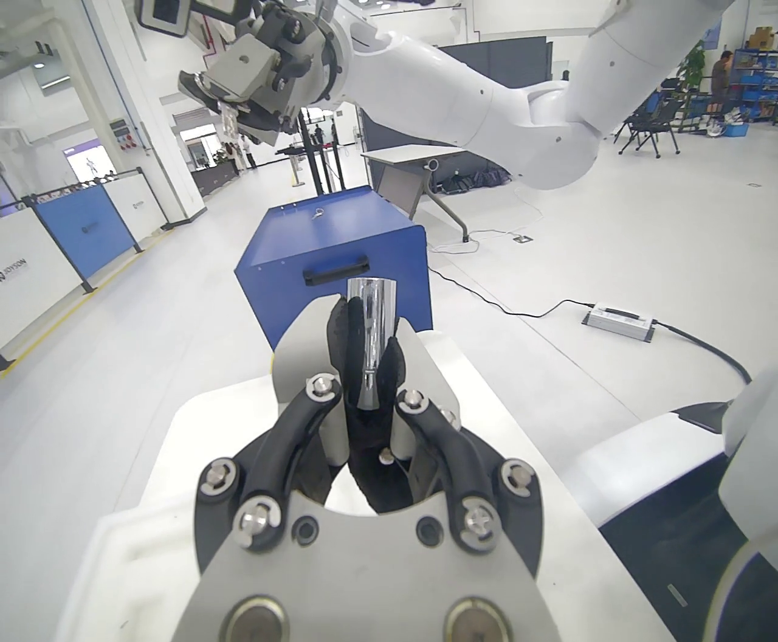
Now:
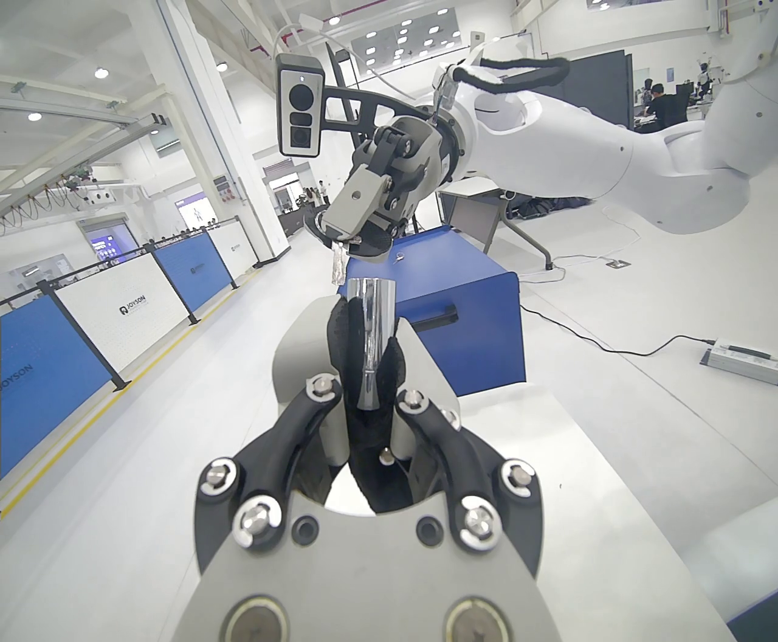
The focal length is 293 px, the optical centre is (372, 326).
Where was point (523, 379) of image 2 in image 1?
[430, 327]
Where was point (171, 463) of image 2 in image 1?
[70, 446]
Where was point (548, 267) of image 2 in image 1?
[464, 240]
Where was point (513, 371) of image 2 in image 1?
[421, 320]
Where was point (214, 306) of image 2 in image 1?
[114, 272]
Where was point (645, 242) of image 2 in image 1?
[546, 221]
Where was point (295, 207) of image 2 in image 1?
[212, 163]
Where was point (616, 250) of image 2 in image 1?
[522, 226]
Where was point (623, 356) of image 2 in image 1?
[521, 318]
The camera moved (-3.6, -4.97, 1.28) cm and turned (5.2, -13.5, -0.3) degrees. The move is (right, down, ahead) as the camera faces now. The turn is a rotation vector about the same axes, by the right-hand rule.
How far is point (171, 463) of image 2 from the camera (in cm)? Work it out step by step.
In image 1: (70, 446)
Lens distortion: too large to triangulate
Depth ≈ 163.5 cm
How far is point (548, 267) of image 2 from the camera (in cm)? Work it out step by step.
In image 1: (464, 240)
Lens distortion: small
With the camera's turn undone = (464, 240) rotated by (-5.2, 13.5, 0.3) degrees = (545, 261)
Shift in y = 261 - 267 = -6 px, too small to triangulate
Depth ≈ 232.9 cm
